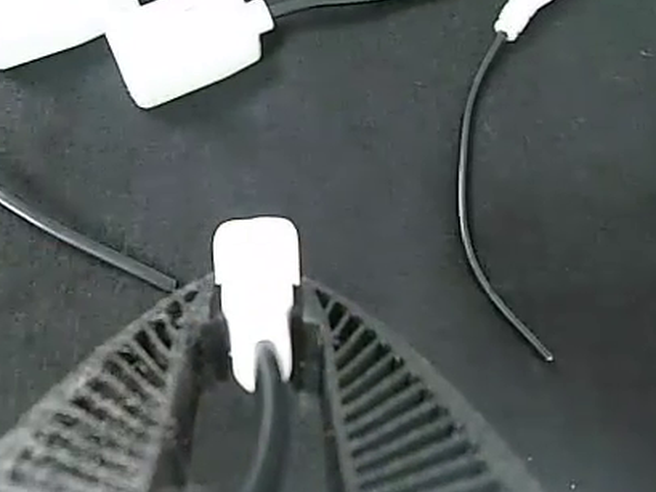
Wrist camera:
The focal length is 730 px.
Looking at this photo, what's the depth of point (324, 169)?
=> About 25.5 cm.
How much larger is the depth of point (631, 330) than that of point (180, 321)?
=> About 12.1 cm.
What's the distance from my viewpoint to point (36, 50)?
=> About 25.7 cm.
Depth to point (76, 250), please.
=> About 24.7 cm.
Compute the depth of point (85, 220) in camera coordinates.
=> About 24.9 cm.
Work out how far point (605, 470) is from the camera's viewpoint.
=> About 23.1 cm.
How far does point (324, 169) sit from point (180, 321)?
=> About 14.2 cm.
